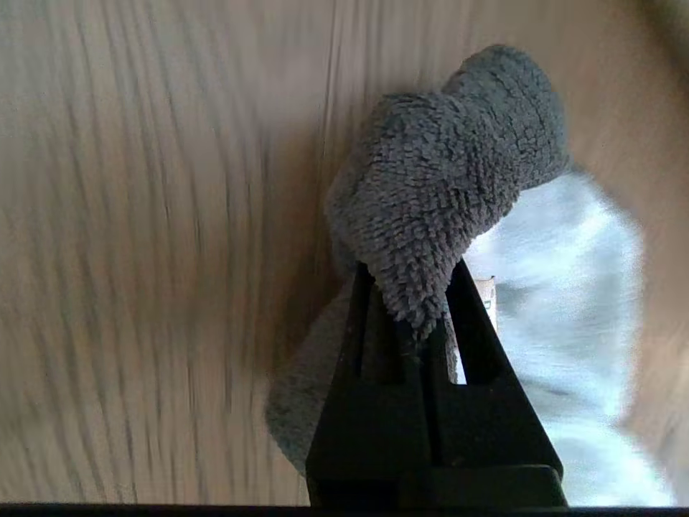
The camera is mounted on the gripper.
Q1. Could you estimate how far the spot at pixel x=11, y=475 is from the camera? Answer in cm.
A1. 14.3 centimetres

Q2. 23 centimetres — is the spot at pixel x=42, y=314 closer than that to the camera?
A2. yes

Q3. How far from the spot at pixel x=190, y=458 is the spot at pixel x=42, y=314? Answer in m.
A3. 0.069 metres

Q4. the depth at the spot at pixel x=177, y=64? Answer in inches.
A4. 5.8 inches

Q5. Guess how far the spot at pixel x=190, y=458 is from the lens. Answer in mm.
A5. 167 millimetres

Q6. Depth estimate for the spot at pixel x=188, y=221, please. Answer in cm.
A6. 15.5 centimetres

